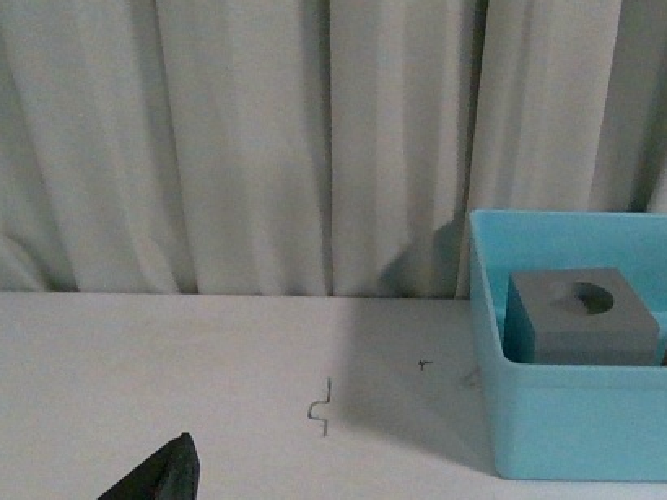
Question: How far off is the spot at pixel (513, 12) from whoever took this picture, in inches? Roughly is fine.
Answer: It's about 19 inches away.

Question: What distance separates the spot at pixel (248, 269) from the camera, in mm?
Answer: 638 millimeters.

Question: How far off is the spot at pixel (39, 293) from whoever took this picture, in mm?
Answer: It's about 674 millimeters away.

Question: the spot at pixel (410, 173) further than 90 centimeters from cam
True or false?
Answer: false

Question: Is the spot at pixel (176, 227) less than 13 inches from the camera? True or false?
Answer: false

